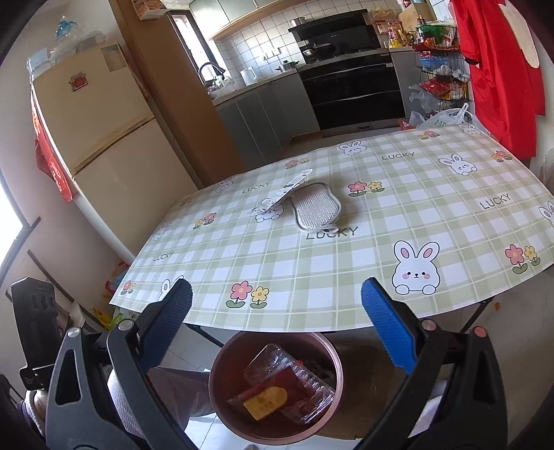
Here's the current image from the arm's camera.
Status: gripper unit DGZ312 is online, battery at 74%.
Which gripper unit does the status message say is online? The status message says gripper unit DGZ312 is online.
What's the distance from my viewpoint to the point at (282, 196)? 17.2 inches.
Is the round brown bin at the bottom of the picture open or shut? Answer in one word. Open
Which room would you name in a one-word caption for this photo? Kitchen
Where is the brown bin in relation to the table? The brown bin is on the floor under the front edge of the table.
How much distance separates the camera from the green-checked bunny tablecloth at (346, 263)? 12.1 inches.
